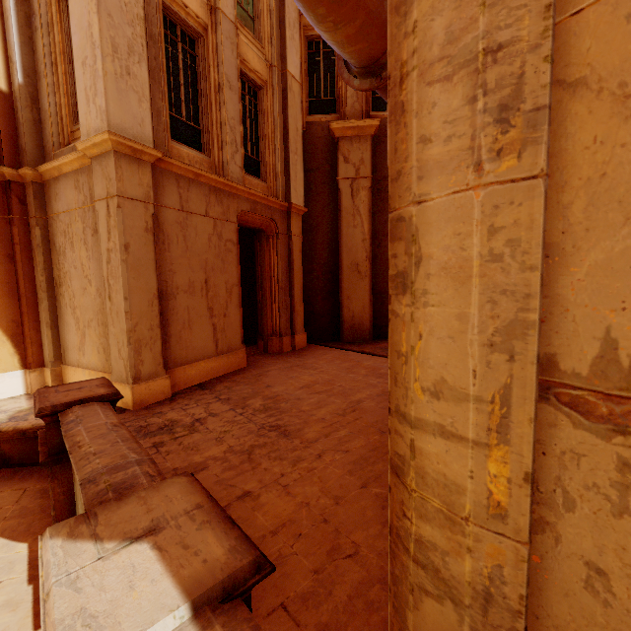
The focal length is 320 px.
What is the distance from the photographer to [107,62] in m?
5.00

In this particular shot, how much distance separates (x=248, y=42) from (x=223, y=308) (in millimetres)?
7304

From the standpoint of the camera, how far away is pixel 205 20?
714cm

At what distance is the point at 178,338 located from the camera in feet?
21.5

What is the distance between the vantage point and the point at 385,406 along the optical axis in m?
5.42

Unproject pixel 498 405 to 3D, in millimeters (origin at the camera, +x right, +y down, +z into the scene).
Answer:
(369, 182, 636)

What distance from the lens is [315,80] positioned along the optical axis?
444 inches

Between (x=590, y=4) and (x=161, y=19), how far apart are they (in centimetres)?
843

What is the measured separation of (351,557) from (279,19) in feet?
41.9

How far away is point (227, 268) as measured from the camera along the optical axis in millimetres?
7738

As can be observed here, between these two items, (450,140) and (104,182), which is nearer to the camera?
(450,140)

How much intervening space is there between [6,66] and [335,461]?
9.63 metres

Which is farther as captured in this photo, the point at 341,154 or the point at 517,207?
the point at 341,154

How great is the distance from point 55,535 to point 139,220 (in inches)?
216

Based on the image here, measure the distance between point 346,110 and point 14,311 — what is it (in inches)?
436

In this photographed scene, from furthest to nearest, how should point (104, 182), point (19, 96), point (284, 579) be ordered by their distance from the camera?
point (19, 96), point (104, 182), point (284, 579)

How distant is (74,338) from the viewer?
22.1 feet

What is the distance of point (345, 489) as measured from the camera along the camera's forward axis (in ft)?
10.7

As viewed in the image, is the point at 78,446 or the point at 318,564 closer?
the point at 78,446

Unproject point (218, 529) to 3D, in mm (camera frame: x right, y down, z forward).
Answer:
(-369, 815, 1199)

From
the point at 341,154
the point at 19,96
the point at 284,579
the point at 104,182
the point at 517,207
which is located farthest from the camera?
the point at 341,154

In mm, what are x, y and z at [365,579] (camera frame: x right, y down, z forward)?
(358, 1899, 2271)

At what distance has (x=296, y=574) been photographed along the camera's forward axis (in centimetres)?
232
